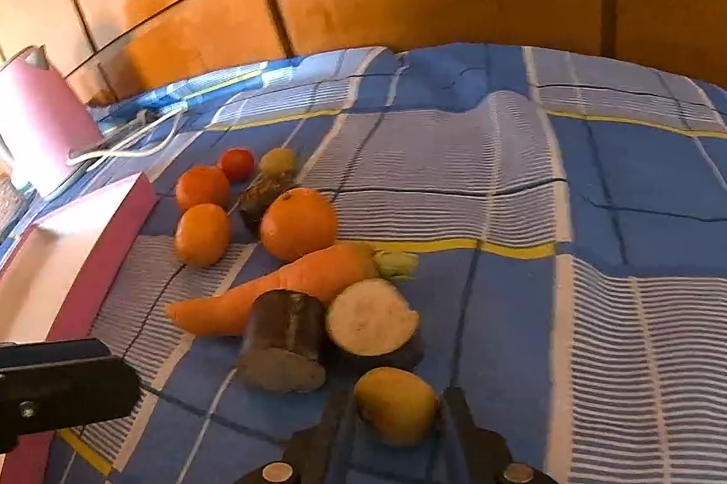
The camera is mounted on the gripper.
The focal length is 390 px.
- Starting at the middle of the photo, does the path to the blue checked cloth at pixel (659, 285) head away from or towards the right border?
= towards
- If the image centre were the origin and the x-axis pointed right, would the blue checked cloth at pixel (659, 285)'s x value be positive or negative?
= positive
